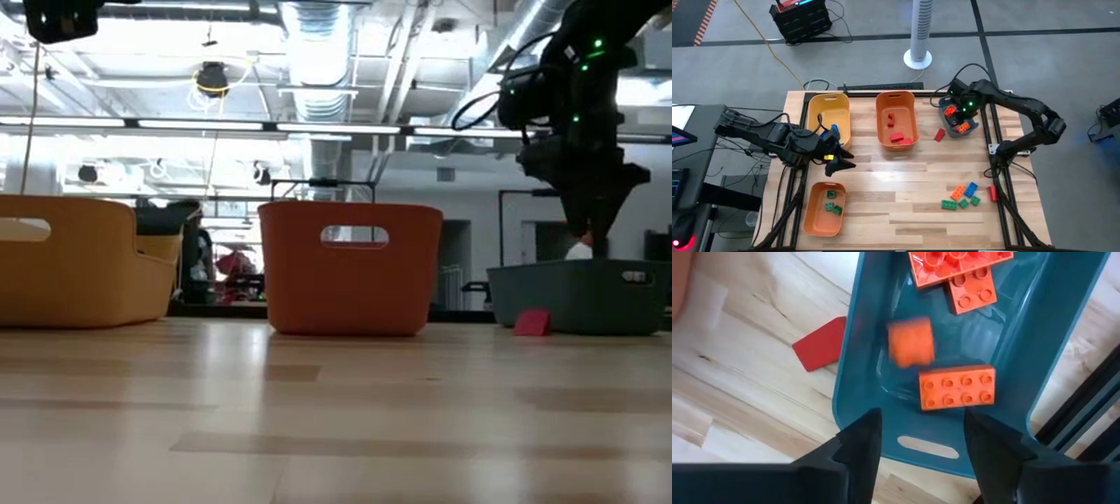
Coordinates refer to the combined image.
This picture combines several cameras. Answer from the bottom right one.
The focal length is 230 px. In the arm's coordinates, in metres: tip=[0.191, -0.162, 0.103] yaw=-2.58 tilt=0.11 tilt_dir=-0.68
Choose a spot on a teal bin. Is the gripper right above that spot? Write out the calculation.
Teal bin: pixel (1064, 343)
Spot straight below the gripper: (914, 372)
Error right in the picture ≈ 0.102 m
Error up in the picture ≈ 0.032 m
Picture right, in the arm's axes = (cos(yaw), sin(yaw)) = (cos(-2.58), sin(-2.58)) = (-0.846, -0.533)
Picture up, in the arm's axes = (-sin(yaw), cos(yaw)) = (0.533, -0.846)
Move = error right × picture right + error up × picture up = 0.102 × (-0.846, -0.533) + 0.032 × (0.533, -0.846) = (-0.069, -0.081) m
Goal = tip + move = (0.191, -0.162) + (-0.069, -0.081) = (0.122, -0.243) m
Length of the move = √((-0.069)² + (-0.081)²) = 0.106 m
Lined up (within 0.02 m)? 0.106 ≥ 0.02, so no
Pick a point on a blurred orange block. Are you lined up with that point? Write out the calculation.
Blurred orange block: pixel (911, 341)
Spot straight below the gripper: (914, 372)
Error right in the picture ≈ -0.003 m
Error up in the picture ≈ 0.031 m
Picture right, in the arm's axes = (cos(yaw), sin(yaw)) = (cos(-2.58), sin(-2.58)) = (-0.846, -0.533)
Picture up, in the arm's axes = (-sin(yaw), cos(yaw)) = (0.533, -0.846)
Move = error right × picture right + error up × picture up = -0.003 × (-0.846, -0.533) + 0.031 × (0.533, -0.846) = (0.019, -0.025) m
Goal = tip + move = (0.191, -0.162) + (0.019, -0.025) = (0.210, -0.187) m
Length of the move = √(0.019² + (-0.025)²) = 0.031 m
Lined up (within 0.02 m)? 0.031 ≥ 0.02, so no
